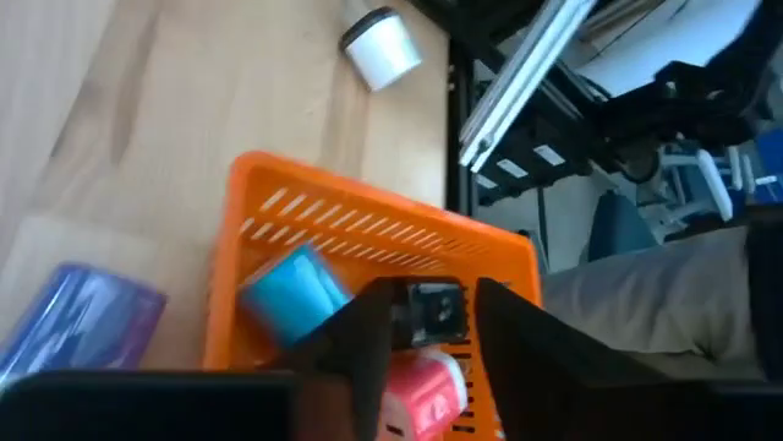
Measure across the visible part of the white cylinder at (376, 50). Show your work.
True size ≈ 3.5 cm
Edge pixels: (354, 67), (406, 28)
Size in pixels = √((406 − 354)² + (67 − 28)²) = 65 px
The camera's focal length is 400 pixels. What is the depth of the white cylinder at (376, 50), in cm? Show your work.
Distance from the camera = focal length × true size / size in pixels = 400 × 3.5 / 65 = 21.5 cm
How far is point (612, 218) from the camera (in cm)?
131.9
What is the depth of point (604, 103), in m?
0.434
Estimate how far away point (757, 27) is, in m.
0.329
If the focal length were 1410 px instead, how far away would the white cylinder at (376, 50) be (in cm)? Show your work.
Distance from the camera = focal length × true size / size in pixels = 1410 × 3.5 / 65 = 75.9 cm
